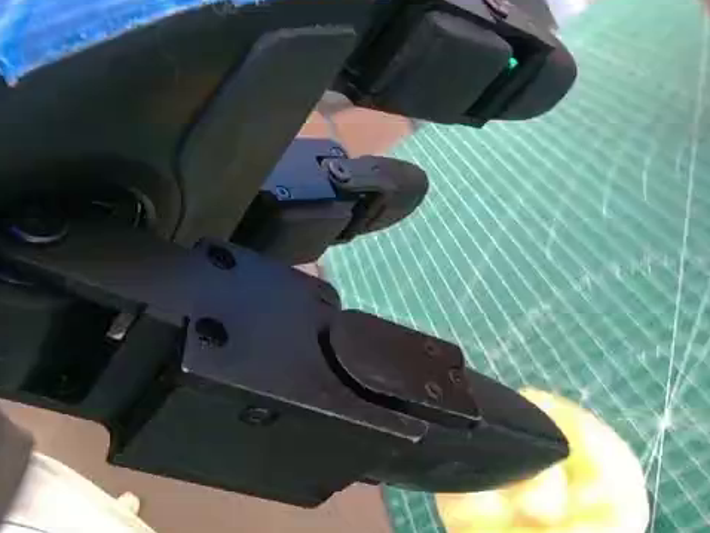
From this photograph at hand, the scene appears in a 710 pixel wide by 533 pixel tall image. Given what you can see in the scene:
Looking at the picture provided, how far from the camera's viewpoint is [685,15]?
39.8 centimetres

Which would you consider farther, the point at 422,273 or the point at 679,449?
the point at 422,273

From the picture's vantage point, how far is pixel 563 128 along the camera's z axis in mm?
393

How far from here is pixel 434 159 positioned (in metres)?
0.459

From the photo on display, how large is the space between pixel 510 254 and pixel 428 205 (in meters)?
0.097

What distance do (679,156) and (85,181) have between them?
13.09 inches

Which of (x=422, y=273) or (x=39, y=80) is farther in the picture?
(x=422, y=273)

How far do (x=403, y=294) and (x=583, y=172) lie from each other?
0.432 feet

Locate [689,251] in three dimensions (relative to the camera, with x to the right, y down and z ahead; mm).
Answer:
(158, -7, 277)

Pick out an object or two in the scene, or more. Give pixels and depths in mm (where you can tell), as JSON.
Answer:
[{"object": "mat", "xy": [639, 207], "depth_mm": 312}, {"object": "bun", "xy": [550, 524]}]

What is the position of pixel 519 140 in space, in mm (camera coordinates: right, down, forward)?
(115, -89, 413)

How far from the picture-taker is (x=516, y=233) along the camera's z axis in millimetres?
352

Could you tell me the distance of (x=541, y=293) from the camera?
0.312 metres

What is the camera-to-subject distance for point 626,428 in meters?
0.240

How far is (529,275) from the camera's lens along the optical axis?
12.77 inches

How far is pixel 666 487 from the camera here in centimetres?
21.6

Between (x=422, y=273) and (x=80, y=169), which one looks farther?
(x=422, y=273)

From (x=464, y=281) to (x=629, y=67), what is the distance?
192mm
